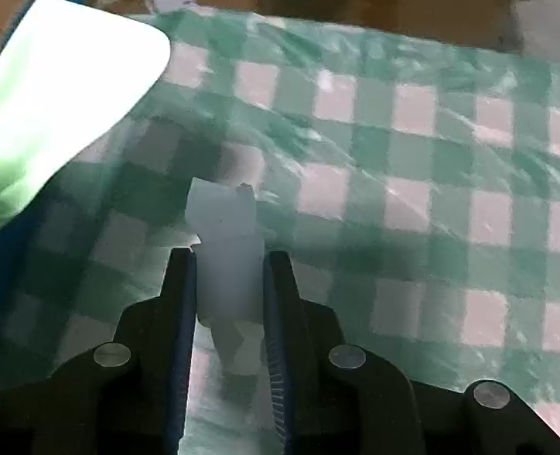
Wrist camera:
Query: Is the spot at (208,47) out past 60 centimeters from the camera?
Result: No
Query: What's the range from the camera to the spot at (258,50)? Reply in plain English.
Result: 33.3 centimeters.
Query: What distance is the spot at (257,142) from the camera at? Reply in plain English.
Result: Around 31.7 centimeters.
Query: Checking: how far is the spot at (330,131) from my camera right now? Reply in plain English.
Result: I'd say 31.9 centimeters.
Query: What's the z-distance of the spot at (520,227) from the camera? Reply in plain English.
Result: About 29.4 centimeters from the camera.
